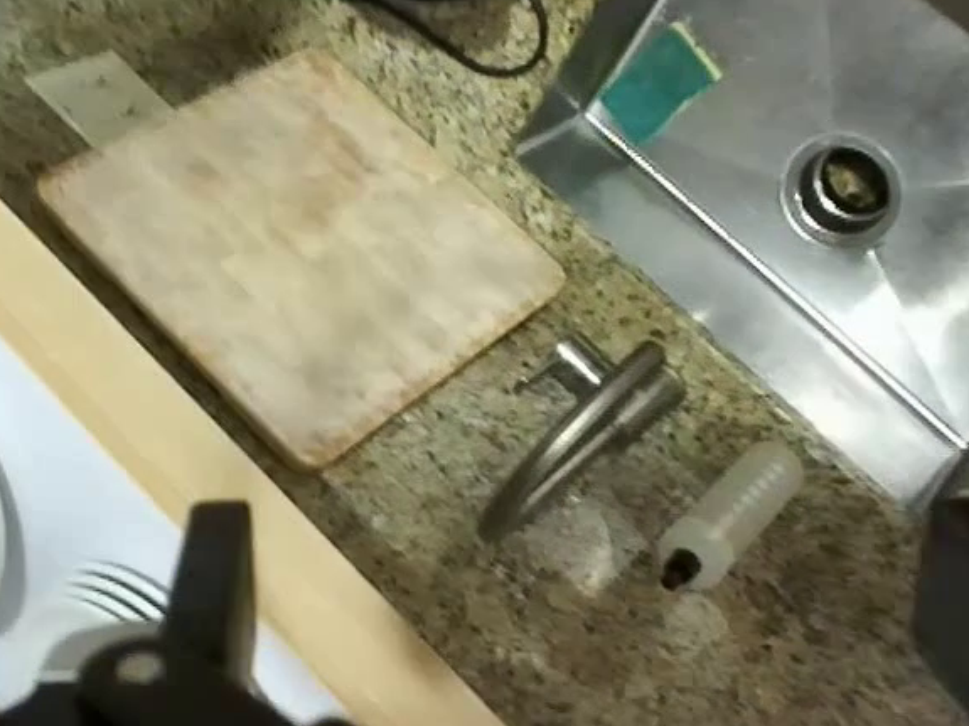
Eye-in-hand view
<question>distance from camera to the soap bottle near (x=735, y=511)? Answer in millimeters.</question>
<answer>Close to 1088 millimeters.</answer>
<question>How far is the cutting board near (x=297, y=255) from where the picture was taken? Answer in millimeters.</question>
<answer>The depth is 1141 millimeters.</answer>
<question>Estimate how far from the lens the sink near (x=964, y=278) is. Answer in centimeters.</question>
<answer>114.3 centimeters.</answer>
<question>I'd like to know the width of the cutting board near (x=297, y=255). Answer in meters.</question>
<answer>Best guess: 0.376 meters.</answer>
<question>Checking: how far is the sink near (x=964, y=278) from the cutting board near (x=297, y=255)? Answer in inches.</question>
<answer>It's about 24.3 inches.</answer>
